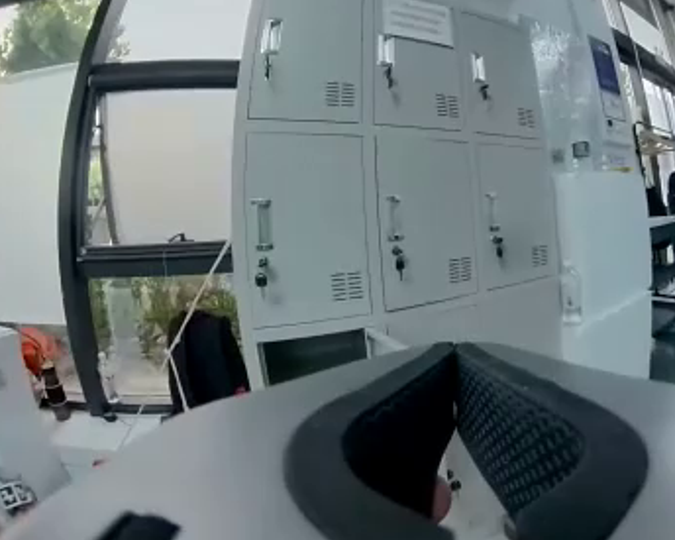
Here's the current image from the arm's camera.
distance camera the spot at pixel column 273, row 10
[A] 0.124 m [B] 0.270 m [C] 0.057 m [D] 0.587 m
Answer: D
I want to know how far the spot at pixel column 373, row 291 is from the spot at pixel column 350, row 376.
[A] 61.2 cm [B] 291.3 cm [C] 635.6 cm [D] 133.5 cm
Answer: A
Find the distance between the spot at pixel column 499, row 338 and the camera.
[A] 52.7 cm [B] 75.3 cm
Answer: B
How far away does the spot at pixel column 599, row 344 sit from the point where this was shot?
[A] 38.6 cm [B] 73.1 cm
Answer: B
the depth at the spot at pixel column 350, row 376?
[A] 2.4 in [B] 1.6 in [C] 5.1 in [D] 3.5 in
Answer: D
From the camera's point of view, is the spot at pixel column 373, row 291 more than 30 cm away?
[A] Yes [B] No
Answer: A
